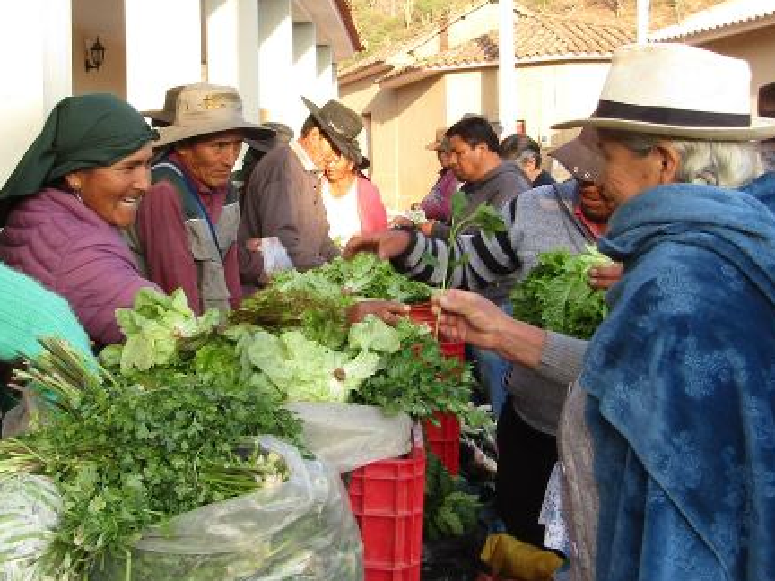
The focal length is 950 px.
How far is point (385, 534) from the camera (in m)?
2.36
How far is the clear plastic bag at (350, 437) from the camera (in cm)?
234.0
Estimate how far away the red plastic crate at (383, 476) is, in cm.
234.9
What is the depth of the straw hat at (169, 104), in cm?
516.4
